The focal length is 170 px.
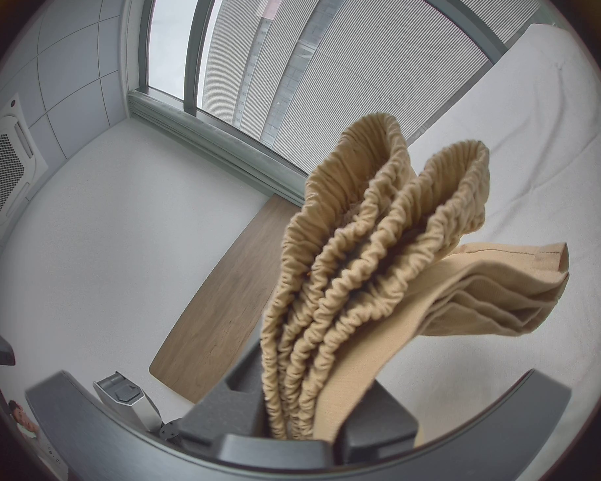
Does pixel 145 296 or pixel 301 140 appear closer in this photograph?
pixel 145 296

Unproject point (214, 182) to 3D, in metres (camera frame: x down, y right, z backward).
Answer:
(-0.471, -0.695, -1.240)

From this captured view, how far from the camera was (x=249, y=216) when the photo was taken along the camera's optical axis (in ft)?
4.071

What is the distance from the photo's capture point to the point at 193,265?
0.943 m

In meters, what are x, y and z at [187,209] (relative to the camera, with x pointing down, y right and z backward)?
(-0.223, -0.809, -1.071)

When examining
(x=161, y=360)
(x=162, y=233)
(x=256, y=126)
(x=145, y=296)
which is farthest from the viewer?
(x=256, y=126)

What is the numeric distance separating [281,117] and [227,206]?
74.8 centimetres

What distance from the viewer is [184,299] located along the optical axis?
843 millimetres

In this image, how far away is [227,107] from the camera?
1.078m

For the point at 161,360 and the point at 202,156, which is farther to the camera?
the point at 202,156

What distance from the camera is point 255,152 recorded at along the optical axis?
3.707ft

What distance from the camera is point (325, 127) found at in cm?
95.0

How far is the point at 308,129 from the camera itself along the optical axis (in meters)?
1.006

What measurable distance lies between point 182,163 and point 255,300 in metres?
1.271

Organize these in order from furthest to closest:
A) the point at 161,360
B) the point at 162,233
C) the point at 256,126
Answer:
the point at 256,126
the point at 162,233
the point at 161,360

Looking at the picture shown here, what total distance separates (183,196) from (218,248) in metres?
0.510

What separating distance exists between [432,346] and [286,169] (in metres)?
1.224

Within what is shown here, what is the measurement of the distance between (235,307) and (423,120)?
146.9 cm

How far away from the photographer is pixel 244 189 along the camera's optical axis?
4.343 ft

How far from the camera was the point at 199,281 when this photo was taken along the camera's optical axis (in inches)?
36.22

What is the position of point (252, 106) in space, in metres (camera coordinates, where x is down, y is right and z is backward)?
(-0.968, -0.343, -1.011)

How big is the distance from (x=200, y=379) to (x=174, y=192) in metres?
1.247

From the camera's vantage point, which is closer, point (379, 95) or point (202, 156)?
point (379, 95)
